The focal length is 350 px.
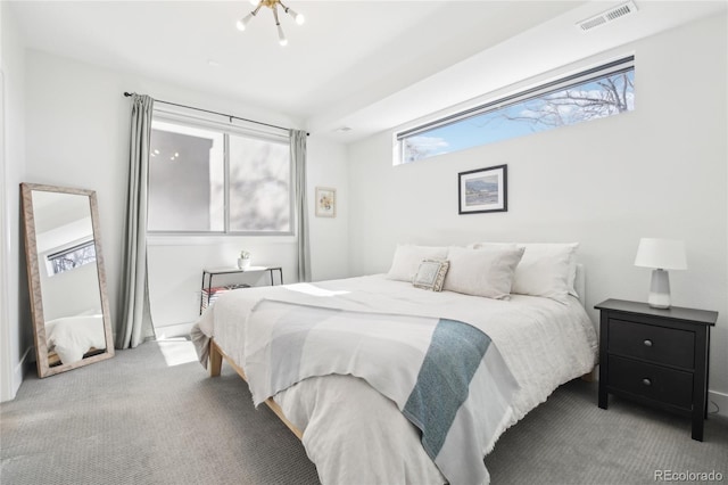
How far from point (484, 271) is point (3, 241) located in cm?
316

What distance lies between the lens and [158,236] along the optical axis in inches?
141

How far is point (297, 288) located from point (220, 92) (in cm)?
252

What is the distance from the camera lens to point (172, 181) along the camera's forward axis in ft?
12.8

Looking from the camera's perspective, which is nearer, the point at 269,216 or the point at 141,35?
the point at 141,35

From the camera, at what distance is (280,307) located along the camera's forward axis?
6.39ft

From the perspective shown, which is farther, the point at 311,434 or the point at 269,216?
the point at 269,216

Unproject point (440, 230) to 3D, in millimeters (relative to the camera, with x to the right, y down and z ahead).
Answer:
(824, -128, 3723)

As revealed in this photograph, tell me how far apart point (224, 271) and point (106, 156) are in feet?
5.07

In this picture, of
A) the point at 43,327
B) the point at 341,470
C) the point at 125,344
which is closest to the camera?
the point at 341,470

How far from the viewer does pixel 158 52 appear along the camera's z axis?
3.01 m

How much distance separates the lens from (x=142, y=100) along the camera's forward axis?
11.1 feet

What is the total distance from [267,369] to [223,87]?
3.20m

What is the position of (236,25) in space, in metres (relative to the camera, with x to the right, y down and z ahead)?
(-0.97, -1.65, 2.64)

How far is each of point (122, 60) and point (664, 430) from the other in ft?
15.8

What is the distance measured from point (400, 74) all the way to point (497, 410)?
2858 millimetres

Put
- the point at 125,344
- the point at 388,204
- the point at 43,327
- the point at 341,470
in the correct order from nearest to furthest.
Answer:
1. the point at 341,470
2. the point at 43,327
3. the point at 125,344
4. the point at 388,204

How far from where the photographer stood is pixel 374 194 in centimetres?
459

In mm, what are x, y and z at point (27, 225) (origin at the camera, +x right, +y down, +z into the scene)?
(-2607, -128, 2691)

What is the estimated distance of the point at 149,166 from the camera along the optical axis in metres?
3.63

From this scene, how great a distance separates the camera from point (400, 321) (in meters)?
1.67

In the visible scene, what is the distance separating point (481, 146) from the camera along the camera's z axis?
3.33 metres
